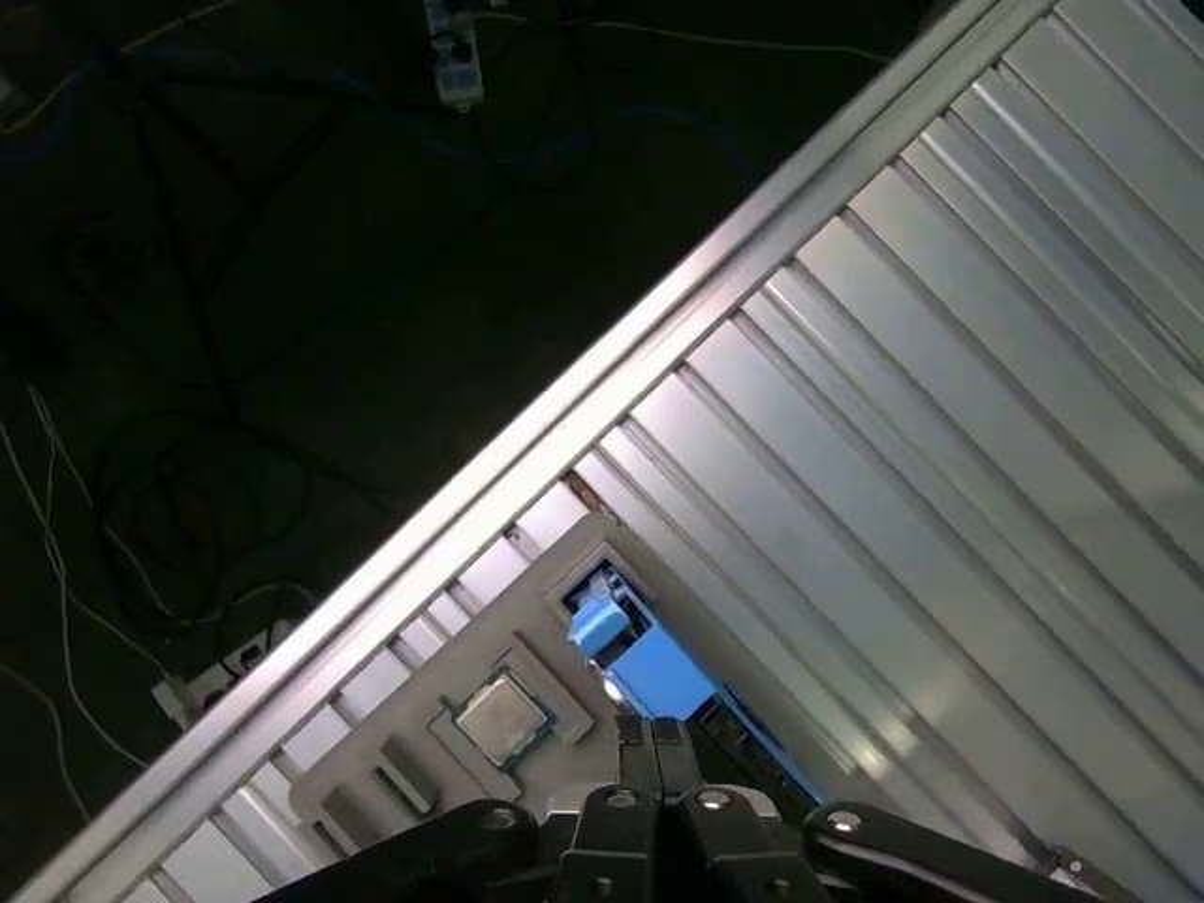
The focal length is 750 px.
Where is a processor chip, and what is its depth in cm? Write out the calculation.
Position in the image: (499, 719)
Edges: (476, 693), (528, 745)
Size in the image = √((528 - 476)² + (745 - 693)²) = 74 px
Physical size ≈ 3.4 cm
Depth = focal length × physical size / size in the image = 750 × 3.4 / 74 = 34.5 cm
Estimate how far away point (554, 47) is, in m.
1.235
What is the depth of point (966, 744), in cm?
37.1
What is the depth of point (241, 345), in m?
1.185
